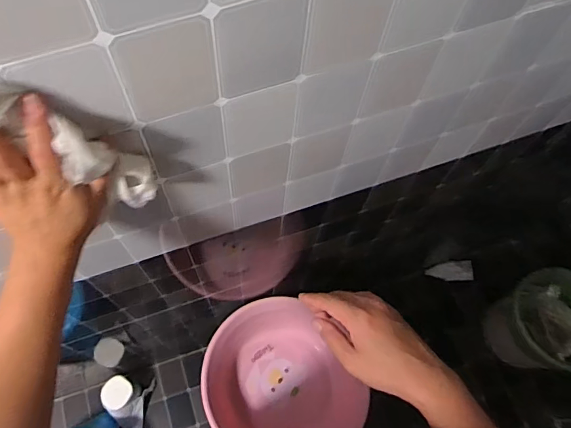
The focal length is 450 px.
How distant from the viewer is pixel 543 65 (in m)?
0.565

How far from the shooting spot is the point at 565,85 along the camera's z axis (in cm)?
63.9

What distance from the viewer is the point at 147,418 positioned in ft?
4.266

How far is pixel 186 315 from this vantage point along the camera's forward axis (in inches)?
54.39

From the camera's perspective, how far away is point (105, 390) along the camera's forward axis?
1.207 metres

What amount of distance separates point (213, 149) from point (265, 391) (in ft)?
2.645

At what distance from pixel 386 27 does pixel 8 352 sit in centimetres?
41.6

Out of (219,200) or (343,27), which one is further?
(219,200)

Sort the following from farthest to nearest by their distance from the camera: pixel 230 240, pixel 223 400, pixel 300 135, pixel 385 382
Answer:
pixel 230 240, pixel 223 400, pixel 300 135, pixel 385 382

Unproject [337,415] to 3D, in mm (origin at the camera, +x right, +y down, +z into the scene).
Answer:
(110, 443, 1039)

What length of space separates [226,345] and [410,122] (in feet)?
2.496

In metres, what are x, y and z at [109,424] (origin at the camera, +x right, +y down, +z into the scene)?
(-0.491, 0.582, 1.234)

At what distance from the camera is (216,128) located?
0.420 m

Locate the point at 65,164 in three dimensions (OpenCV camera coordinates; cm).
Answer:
(-16.3, -3.7, 31.8)

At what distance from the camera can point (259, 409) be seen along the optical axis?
1.080 metres

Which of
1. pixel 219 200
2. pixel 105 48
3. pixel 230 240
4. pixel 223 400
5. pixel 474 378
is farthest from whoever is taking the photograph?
pixel 474 378

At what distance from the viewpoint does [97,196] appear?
1.252ft

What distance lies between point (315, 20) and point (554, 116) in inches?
20.97

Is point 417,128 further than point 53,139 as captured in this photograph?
Yes

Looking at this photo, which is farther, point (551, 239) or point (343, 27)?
point (551, 239)

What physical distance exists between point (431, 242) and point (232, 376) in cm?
91.2

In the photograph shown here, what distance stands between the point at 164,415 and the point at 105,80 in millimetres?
1233

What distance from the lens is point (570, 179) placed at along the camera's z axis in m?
1.236
